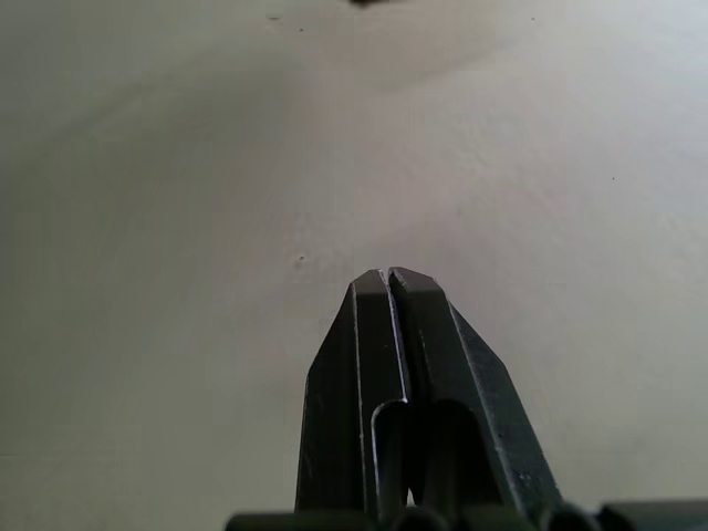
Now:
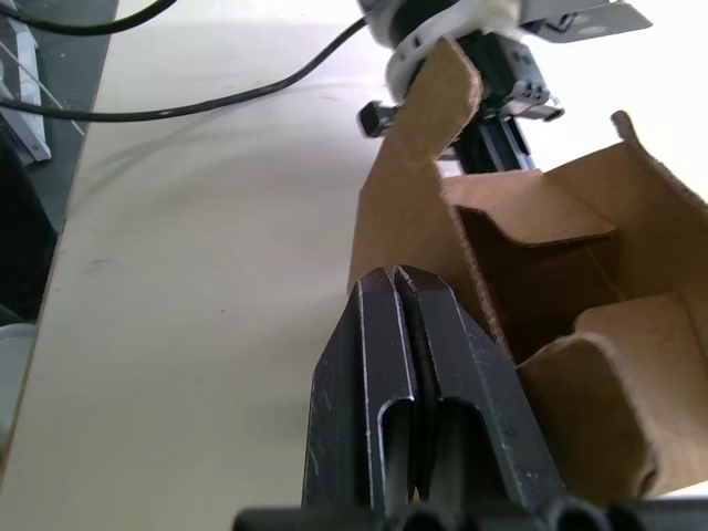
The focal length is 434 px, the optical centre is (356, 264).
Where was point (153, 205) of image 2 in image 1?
[59, 61]
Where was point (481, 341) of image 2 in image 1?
on the gripper
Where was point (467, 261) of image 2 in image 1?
moved
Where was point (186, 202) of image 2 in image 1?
[90, 52]
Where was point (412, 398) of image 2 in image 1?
on the gripper
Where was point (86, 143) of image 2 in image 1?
out of view
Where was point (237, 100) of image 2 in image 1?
out of view
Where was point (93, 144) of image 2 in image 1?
out of view
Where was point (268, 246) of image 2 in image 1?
[174, 61]
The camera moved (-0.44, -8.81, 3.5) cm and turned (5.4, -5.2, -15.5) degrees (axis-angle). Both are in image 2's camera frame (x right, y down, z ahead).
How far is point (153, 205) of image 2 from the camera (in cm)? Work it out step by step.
Match in image 1: (59, 61)
Lens distortion: small
Without the rotation = (59, 61) rotated by (-5.4, 5.2, 15.5) degrees = (177, 57)
Shift in y = 57 - 205 = -148 px
Pixels from centre = 57 - 264 = -207 px
Depth = (focal length * move down - pixels from centre * move ahead) / shift = (434 * (-8.81) - (-207) * 3.5) / (-148) = (-3823.54 - (-724.5)) / (-148) = -3099.04 / (-148) = 20.9 cm
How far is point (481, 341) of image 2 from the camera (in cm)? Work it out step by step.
Match in image 1: it moves with the camera, so can't triangulate
Estimated depth ~ 6.6 cm
